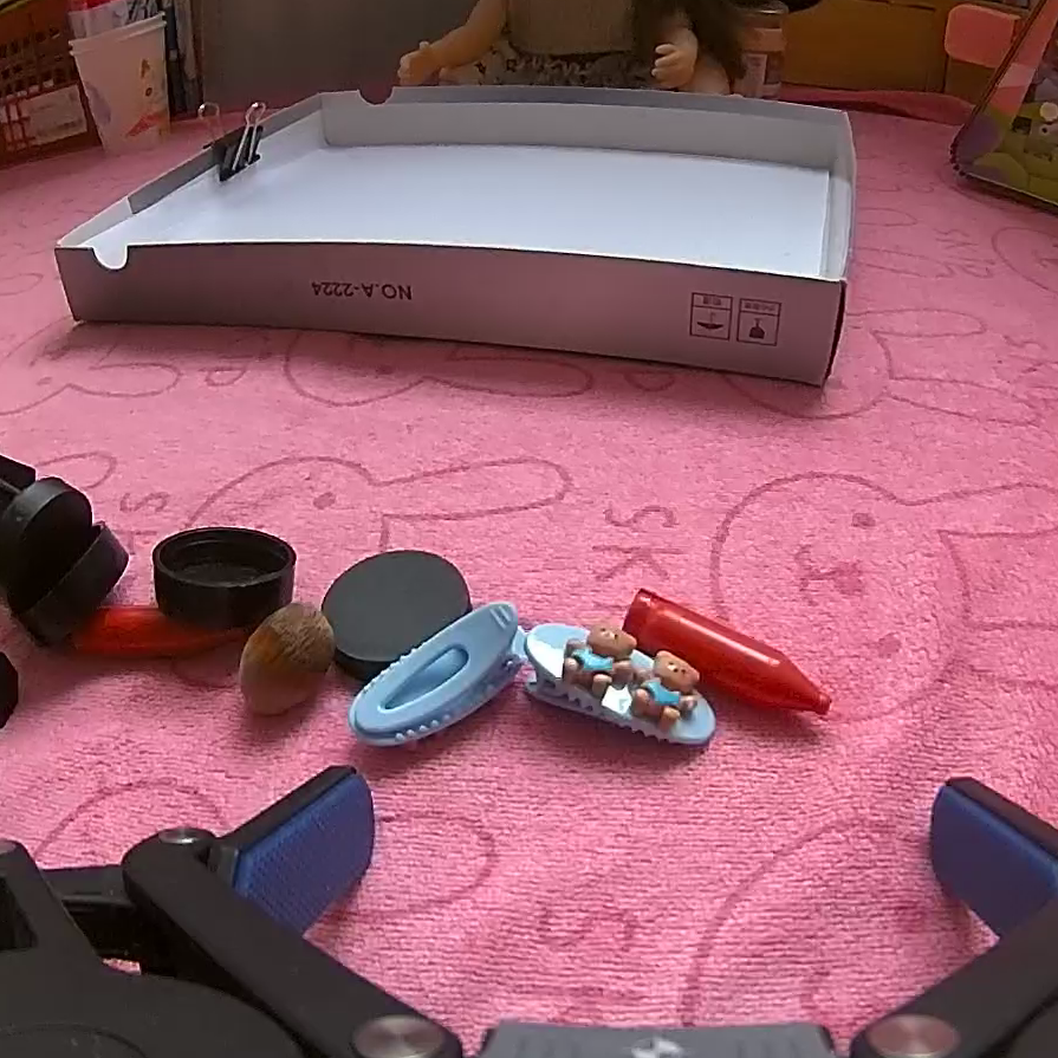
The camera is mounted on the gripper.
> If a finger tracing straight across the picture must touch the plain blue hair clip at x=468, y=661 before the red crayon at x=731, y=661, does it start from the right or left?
left
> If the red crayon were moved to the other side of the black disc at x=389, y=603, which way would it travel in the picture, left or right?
left
